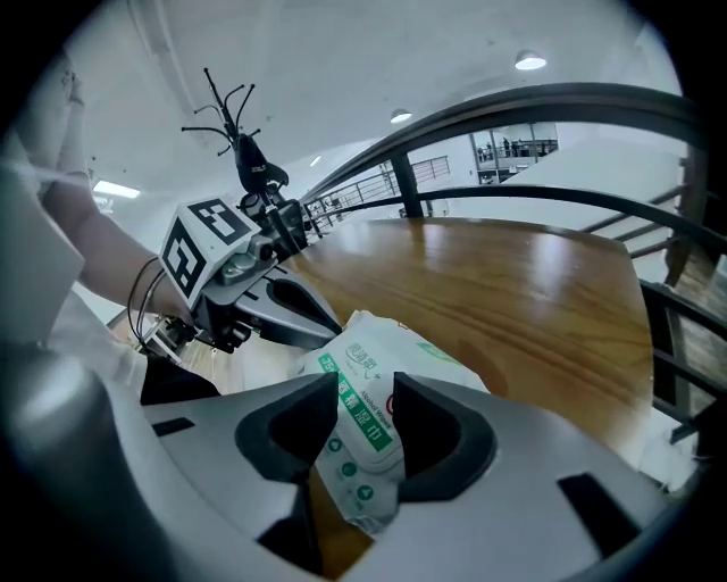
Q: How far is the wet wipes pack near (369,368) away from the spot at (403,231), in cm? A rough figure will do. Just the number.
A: 44
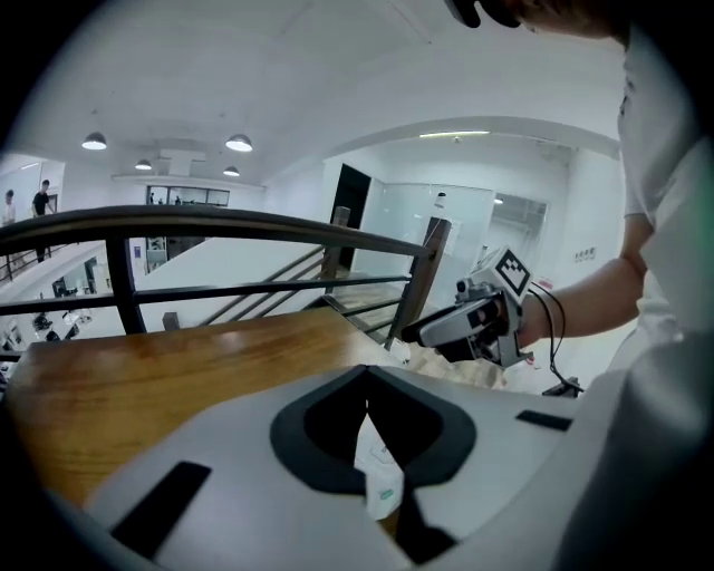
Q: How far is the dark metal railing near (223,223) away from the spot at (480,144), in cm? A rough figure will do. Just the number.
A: 399
